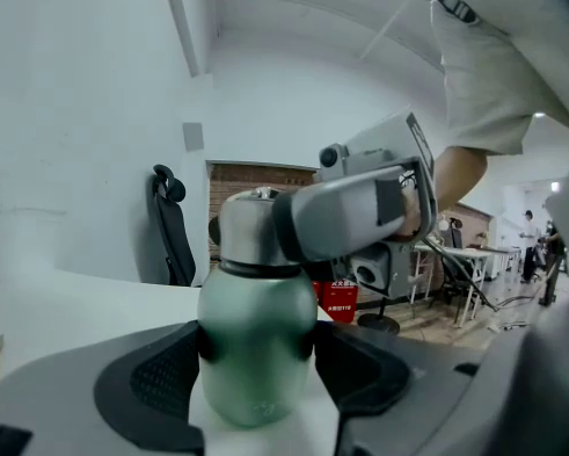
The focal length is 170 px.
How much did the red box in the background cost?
Can't tell from the photo.
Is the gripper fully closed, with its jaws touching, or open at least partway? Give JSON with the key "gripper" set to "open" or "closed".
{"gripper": "open"}
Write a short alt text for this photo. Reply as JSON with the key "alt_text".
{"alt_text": "Wide-angle view from a gripper in a bright indoor room, with an object between its jaws and people in the background"}
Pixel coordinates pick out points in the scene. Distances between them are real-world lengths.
So how far is pixel column 224, row 254 from pixel column 343, row 173?
Close to 0.129 metres.
I'm wondering how far the pale-green metal bottle at column 256, row 346 is from pixel column 197, row 245.
About 1.461 metres.
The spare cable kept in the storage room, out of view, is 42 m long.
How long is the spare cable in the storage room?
42 m
